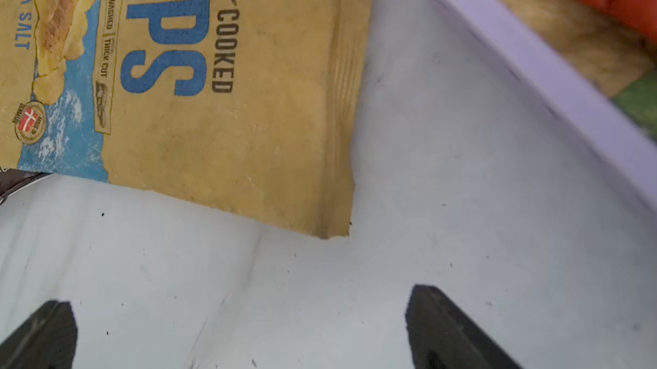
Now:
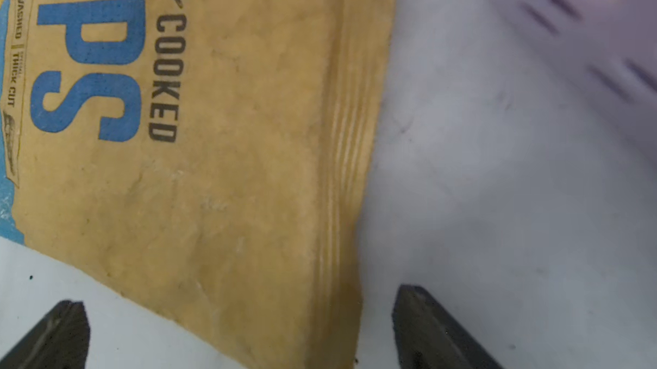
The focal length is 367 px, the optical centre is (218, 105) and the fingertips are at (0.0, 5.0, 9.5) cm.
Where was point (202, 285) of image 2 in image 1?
[252, 178]
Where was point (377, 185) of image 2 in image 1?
[363, 115]
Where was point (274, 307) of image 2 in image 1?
[299, 184]
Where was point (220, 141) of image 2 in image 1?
[264, 87]
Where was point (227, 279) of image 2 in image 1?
[269, 173]
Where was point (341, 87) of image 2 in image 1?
[340, 51]
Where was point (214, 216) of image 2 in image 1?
[259, 135]
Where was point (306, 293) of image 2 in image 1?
[319, 173]
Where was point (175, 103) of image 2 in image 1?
[231, 67]
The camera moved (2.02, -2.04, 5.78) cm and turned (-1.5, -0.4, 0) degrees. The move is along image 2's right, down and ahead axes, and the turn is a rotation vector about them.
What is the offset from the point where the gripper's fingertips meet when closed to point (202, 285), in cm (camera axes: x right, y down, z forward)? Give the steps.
In image 1: (252, 178)
Lens distortion: small
With the camera's turn undone = (252, 178) rotated by (1.5, 0.4, 0) degrees = (254, 168)
Shift in y = 168 - 285 = -117 px
Pixels from centre = 168 - 105 = 63 px
Depth = (focal length × move down - pixels from centre × move ahead) / shift = (367 × (-2.04) - 63 × 5.78) / (-117) = (-748.68 - 364.14) / (-117) = -1112.82 / (-117) = 9.5 cm
Right of the camera ≈ -0.4 cm
Down from the camera ≈ 4.4 cm
From the fingertips = (right, down, depth) - fingertips = (-0.4, 4.4, 9.5) - (0.0, 5.0, 9.5) = (-0.4, -0.6, 0.0) cm
Would closing now pinch that exact spot? yes
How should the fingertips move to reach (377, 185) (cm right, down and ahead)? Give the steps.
In image 1: (363, 115)
Lens distortion: small
With the camera's turn undone = (363, 115) rotated by (1.5, 0.4, 0) degrees = (366, 105)
Shift in y = 105 - 185 = -80 px
Pixels from centre = 105 - 105 = 0 px
Depth = (focal length × move down - pixels from centre × move ahead) / shift = (367 × (-2.04) - 0 × 5.78) / (-80) = (-748.68 - 0) / (-80) = -748.68 / (-80) = 9.4 cm
Right of the camera ≈ 4.0 cm
Down from the camera ≈ 1.9 cm
From the fingertips = (right, down, depth) - fingertips = (4.0, 1.9, 9.4) - (0.0, 5.0, 9.5) = (4.0, -3.1, -0.1) cm
Would closing now pinch that exact spot? no
